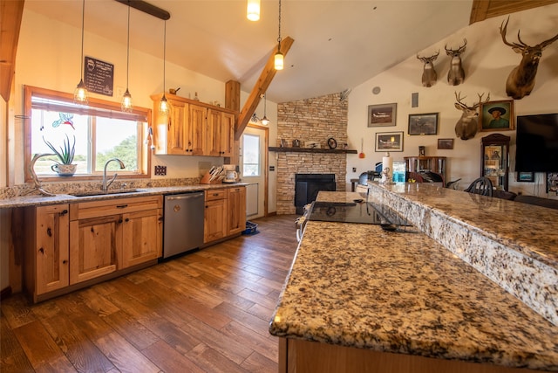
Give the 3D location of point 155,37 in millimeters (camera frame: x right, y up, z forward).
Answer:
(-1467, 1773, 3023)

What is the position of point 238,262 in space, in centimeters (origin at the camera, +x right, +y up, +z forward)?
(-49, -92, 308)

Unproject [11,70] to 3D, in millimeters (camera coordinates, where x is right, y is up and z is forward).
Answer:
(-2151, 933, 2047)

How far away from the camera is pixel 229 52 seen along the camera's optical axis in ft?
11.8

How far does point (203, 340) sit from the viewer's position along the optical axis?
1736mm

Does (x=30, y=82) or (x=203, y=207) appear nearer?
(x=30, y=82)

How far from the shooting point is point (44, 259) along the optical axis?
2.09 meters

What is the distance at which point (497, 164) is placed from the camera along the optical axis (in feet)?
15.9

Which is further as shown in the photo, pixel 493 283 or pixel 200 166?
pixel 200 166

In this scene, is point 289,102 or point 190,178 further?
point 289,102

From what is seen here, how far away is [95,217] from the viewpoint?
2.38 meters

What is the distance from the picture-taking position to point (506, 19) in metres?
4.78

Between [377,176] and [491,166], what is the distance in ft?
9.56

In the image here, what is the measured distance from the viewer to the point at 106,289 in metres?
2.37

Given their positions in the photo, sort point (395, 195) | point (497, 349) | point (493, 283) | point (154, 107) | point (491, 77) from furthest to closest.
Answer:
point (491, 77) > point (154, 107) > point (395, 195) > point (493, 283) > point (497, 349)

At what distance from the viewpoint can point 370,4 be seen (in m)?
3.36

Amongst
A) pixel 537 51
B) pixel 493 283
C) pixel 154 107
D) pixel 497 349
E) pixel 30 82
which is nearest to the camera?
pixel 497 349

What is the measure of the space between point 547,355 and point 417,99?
6138 mm

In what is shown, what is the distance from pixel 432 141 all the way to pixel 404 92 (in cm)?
124

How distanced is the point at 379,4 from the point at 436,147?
328 centimetres

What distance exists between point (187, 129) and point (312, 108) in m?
3.62

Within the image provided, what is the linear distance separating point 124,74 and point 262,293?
9.72 feet

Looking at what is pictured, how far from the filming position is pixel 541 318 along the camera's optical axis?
521mm
